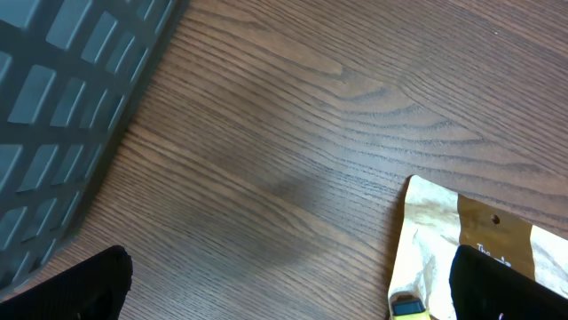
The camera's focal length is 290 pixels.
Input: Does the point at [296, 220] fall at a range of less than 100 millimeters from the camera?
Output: no
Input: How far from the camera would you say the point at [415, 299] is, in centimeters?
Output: It's roughly 21.6 centimeters from the lens.
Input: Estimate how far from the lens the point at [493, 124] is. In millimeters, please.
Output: Close to 240 millimeters.
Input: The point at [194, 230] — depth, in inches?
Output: About 9.5 inches.
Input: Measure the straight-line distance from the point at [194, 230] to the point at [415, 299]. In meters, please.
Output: That's roughly 0.182 meters.
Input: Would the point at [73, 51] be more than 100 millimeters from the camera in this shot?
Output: yes
